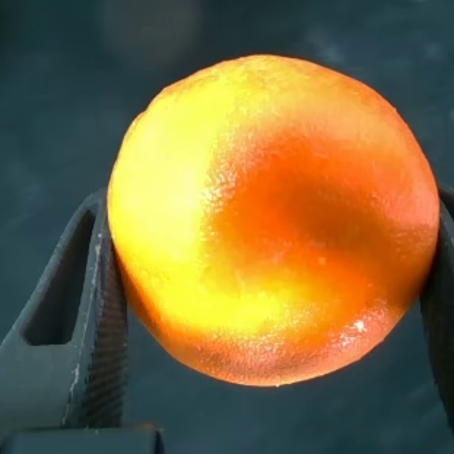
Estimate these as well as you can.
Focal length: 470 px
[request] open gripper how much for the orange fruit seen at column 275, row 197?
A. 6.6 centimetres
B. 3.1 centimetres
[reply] A
